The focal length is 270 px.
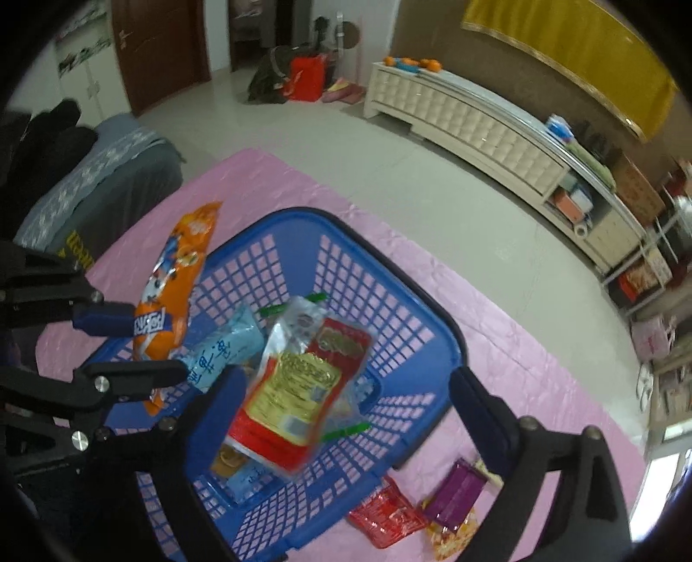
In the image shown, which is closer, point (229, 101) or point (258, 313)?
point (258, 313)

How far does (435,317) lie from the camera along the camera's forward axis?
0.517 ft

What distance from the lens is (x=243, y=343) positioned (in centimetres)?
19.9

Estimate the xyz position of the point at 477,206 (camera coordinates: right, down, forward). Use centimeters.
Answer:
(57.9, -39.0, 103.7)

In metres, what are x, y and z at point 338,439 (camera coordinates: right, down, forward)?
(-0.007, 0.117, 0.192)

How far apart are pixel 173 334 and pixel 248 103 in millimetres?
1901

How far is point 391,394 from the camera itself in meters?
0.218

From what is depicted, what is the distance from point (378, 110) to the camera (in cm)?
127.2

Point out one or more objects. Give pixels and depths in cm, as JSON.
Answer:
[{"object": "light blue packet", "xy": [225, 350], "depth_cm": 18.9}, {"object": "blue plastic basket", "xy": [446, 342], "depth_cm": 15.4}, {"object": "red packet", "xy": [385, 519], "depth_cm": 18.5}, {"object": "orange snack packet", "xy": [173, 294], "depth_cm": 10.0}, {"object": "pink cloth", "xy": [510, 355], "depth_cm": 27.7}]

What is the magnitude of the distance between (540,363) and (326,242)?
311mm

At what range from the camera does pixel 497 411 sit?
76mm

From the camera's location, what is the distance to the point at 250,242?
17.7cm

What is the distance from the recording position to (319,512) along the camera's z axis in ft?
0.345

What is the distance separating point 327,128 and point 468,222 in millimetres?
875

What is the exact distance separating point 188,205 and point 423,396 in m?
0.400

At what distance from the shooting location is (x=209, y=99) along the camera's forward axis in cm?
142.4

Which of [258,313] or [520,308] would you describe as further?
[520,308]
